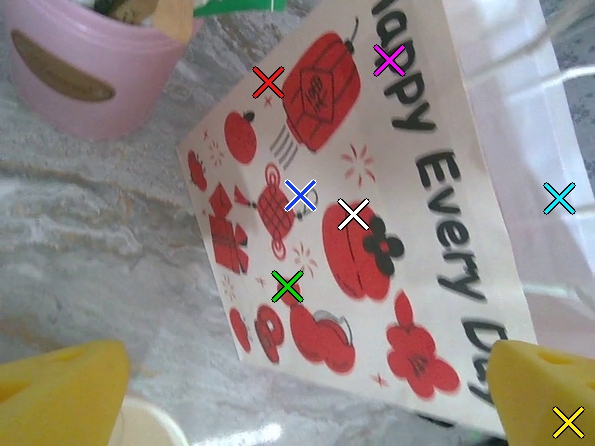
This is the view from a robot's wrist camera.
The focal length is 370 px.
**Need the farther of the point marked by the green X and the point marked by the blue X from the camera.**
The point marked by the green X

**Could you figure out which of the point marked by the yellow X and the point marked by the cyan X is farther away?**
The point marked by the cyan X

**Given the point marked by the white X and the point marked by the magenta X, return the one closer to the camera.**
The point marked by the magenta X

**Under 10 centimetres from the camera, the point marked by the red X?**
No

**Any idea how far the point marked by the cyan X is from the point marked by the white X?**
About 12.7 centimetres

